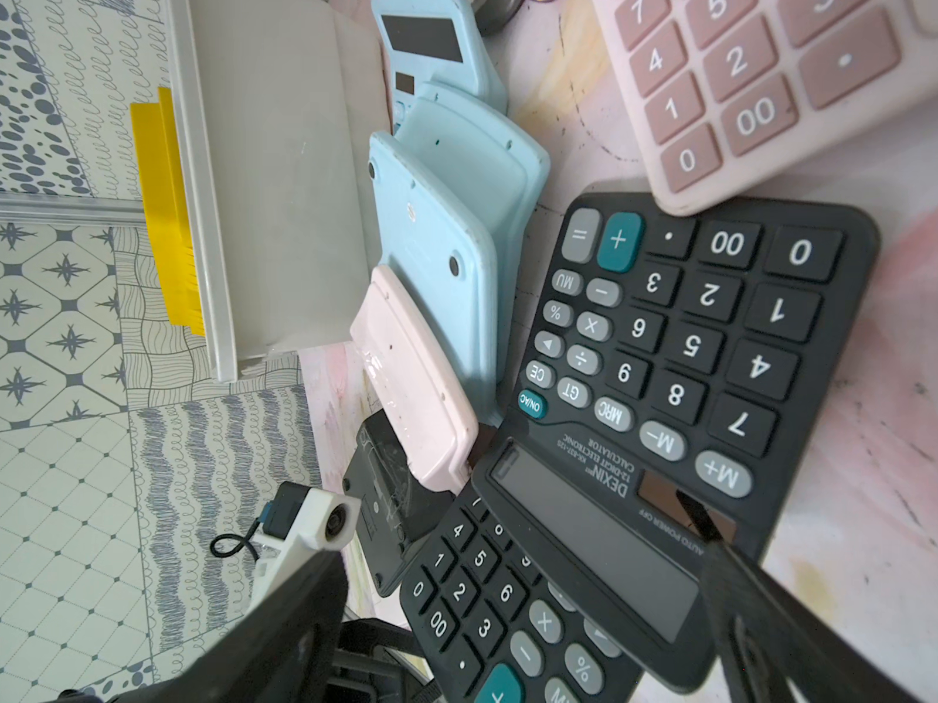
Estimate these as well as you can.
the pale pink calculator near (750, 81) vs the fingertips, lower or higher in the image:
Higher.
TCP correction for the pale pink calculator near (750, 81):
Right by 2.7 in and up by 4.0 in.
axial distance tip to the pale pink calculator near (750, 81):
3.0 in.
